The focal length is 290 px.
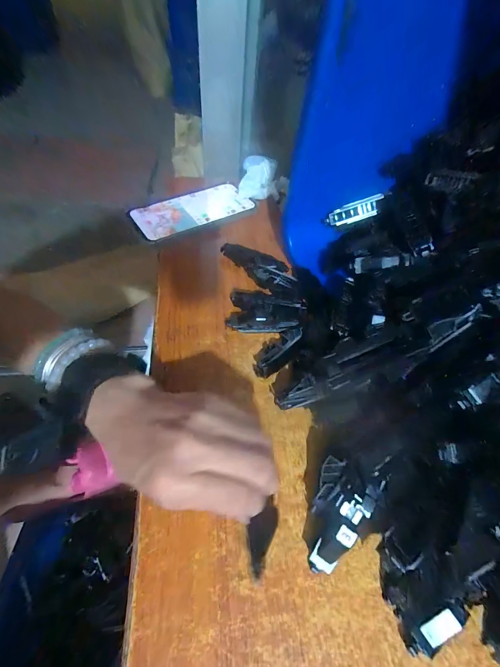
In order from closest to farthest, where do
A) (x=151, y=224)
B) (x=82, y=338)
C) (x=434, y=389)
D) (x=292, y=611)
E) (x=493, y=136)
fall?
(x=292, y=611) < (x=434, y=389) < (x=82, y=338) < (x=493, y=136) < (x=151, y=224)

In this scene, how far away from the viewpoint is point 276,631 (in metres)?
0.17

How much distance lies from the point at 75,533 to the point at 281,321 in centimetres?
50.2

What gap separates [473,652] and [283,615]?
0.368 ft

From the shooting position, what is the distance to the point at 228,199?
0.41 metres

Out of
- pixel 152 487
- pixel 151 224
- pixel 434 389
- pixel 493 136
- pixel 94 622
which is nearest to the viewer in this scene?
pixel 152 487

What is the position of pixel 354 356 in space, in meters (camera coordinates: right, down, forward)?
(0.085, 0.019, 0.239)

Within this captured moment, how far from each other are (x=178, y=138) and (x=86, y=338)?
1.464 ft

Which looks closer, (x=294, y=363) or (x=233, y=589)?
(x=233, y=589)

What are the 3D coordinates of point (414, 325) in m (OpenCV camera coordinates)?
(0.128, -0.006, 0.227)

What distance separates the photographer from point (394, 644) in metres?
0.17

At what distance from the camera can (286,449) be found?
0.23 meters

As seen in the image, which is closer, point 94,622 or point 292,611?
point 292,611

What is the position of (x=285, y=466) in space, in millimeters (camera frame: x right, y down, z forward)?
(27, 101, 223)

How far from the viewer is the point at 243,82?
50.3 centimetres

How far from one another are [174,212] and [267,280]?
172 mm

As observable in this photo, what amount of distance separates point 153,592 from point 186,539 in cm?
3.0

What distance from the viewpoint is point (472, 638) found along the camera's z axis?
17.5cm

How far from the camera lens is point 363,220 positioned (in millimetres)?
343

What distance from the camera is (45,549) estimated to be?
1.499ft

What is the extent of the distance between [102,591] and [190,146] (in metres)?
0.74

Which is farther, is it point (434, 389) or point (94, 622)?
point (94, 622)

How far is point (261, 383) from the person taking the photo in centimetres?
26.2
